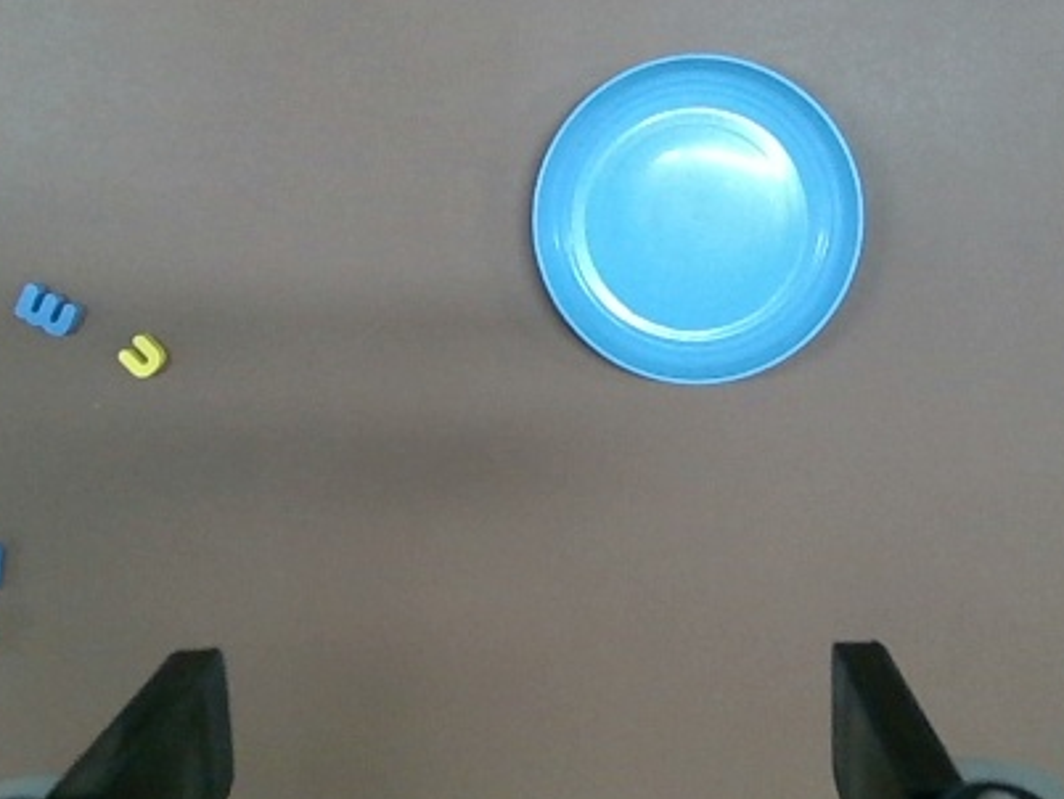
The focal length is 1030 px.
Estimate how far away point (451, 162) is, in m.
0.636
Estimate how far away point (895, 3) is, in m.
0.614
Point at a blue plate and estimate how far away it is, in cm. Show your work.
Pixel: (697, 223)
Edge pixels: (535, 219), (861, 219)
Size in the image = 861 − 535 = 326 px
True size ≈ 19.5 cm
Distance from the camera = focal length × true size ÷ size in the image = 1030 × 19.5 ÷ 326 = 61.6 cm
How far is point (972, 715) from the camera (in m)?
0.662
